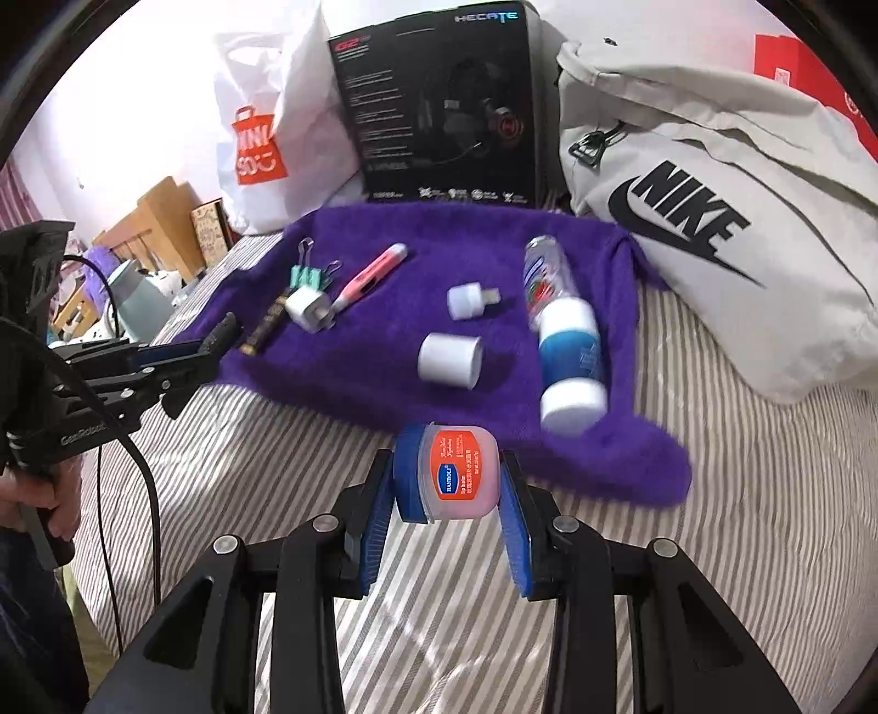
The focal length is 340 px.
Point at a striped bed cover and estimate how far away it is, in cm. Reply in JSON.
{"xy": [443, 608], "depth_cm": 13.8}
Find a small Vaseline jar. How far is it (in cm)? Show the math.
Pixel: (446, 469)
Edges: (393, 473), (499, 473)
Span in pixels = 499 − 393 = 106 px
Real span ≈ 3.4 cm
Depth = focal length × real span ÷ span in pixels = 340 × 3.4 ÷ 106 = 10.9 cm
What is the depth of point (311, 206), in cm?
36.4
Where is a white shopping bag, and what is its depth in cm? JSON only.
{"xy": [285, 150], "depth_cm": 28.1}
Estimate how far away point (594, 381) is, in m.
0.158
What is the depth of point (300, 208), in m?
0.361
